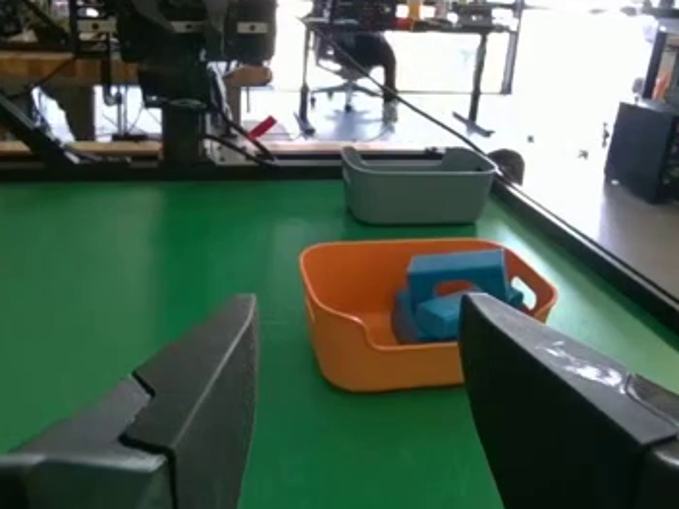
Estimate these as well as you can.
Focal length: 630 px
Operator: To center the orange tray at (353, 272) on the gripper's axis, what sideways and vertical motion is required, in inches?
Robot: It's 0.6 inches right and 5.2 inches down.
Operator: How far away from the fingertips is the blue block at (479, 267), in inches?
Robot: Looks like 11.5 inches.
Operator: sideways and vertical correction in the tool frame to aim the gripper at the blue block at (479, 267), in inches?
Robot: Go 3.6 inches right and 4.2 inches down.
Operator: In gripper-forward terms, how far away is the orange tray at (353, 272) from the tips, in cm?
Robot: It's 30.4 centimeters.
